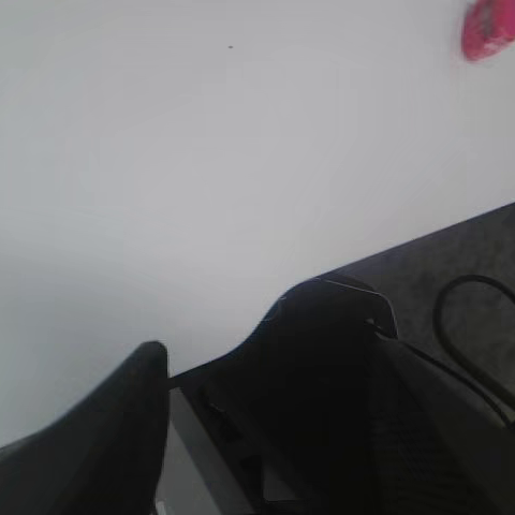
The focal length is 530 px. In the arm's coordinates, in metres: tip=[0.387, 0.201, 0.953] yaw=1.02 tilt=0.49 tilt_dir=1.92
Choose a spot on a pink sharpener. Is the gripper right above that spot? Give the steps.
Pink sharpener: at (491, 26)
Going straight down, the gripper lands at: (162, 296)
Gap right in the picture ≈ 0.197 m
Gap up in the picture ≈ 0.168 m
Picture right, in the arm's axes = (cos(yaw), sin(yaw)) = (cos(1.02), sin(1.02)) = (0.523, 0.852)
Picture up, in the arm's axes = (-sin(yaw), cos(yaw)) = (-0.852, 0.523)
Move = gap right × picture right + gap up × picture up = 0.197 × (0.523, 0.852) + 0.168 × (-0.852, 0.523) = (-0.040, 0.256) m
Target = tip + move = (0.387, 0.201) + (-0.040, 0.256) = (0.347, 0.457) m
Length of the move = √((-0.040)² + 0.256²) = 0.259 m
Lined up (within 0.02 m)? 0.259 ≥ 0.02, so no
